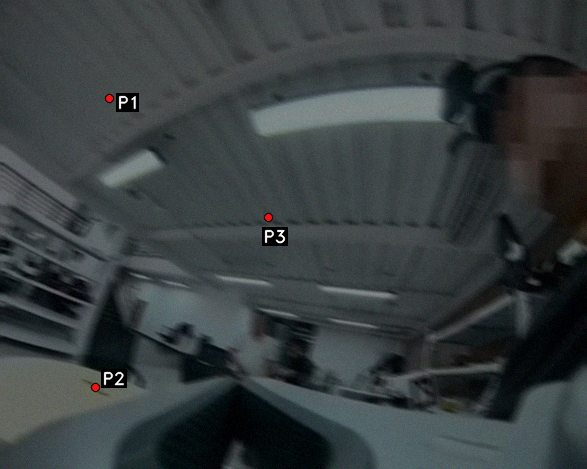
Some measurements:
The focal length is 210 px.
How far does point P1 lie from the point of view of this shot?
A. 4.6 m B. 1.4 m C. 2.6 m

B. 1.4 m

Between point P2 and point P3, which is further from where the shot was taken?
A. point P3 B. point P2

A. point P3

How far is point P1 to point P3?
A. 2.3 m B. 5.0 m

A. 2.3 m

